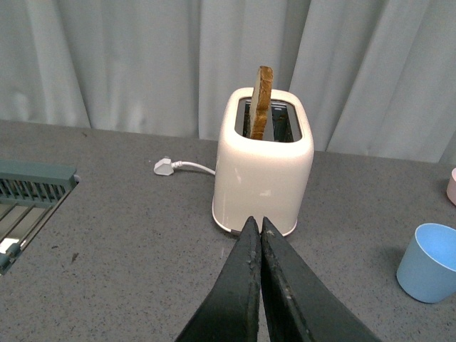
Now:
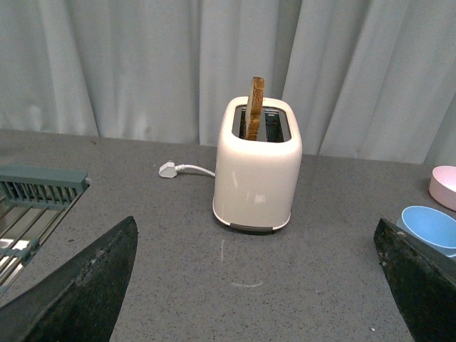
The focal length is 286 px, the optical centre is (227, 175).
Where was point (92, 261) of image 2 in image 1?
on the gripper
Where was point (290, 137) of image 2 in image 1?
[300, 137]
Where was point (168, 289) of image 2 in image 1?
[161, 306]
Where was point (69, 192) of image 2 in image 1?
[57, 188]
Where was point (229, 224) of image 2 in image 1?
[229, 230]
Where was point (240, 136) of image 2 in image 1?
[244, 133]
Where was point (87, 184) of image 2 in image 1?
[76, 182]
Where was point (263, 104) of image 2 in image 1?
[271, 97]
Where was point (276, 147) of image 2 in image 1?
[284, 148]
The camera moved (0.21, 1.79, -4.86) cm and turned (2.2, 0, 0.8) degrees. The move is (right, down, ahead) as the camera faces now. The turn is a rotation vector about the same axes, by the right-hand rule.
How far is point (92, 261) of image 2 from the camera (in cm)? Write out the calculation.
Same point in image 1: it moves with the camera, so can't triangulate
Depth: about 7.4 cm
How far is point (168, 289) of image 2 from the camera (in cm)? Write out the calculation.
Same point in image 1: (161, 306)
Lens distortion: small
Without the rotation = (161, 306) rotated by (-2.2, 0, -0.8) degrees = (162, 320)
Disparity in y = 320 - 289 = 31 px
Pixels from centre = 320 - 175 = 145 px
Depth = (focal length * move down - pixels from centre * move ahead) / disparity = (286 * 1.79 - 145 * (-4.86)) / 31 = (511.94 - (-704.7)) / 31 = 1216.64 / 31 = 39.2 cm
